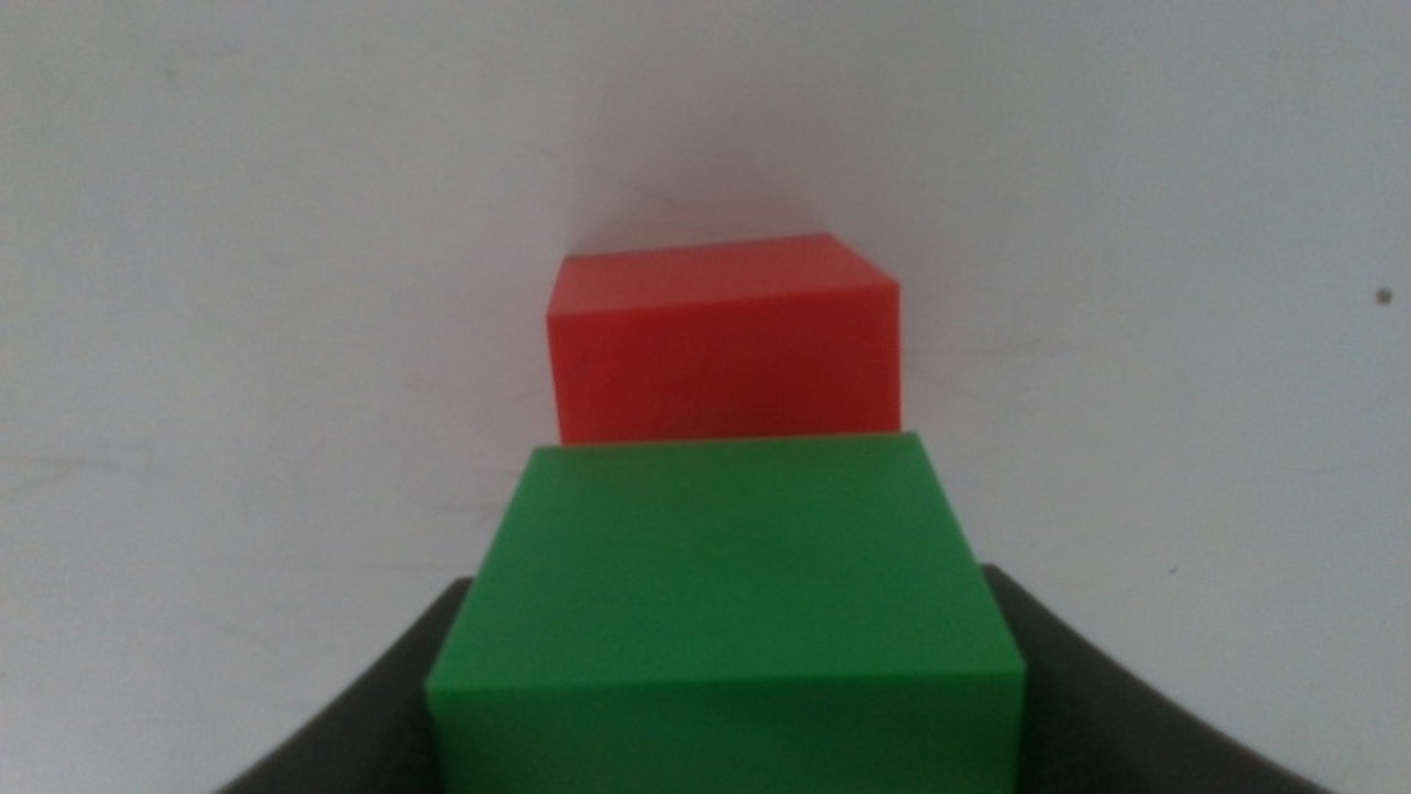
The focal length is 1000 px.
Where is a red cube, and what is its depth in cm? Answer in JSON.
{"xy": [728, 340], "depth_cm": 14.2}
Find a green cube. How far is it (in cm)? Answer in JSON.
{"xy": [733, 636], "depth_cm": 9.5}
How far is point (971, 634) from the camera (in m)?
0.097
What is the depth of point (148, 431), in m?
0.186
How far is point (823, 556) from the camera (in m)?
0.111
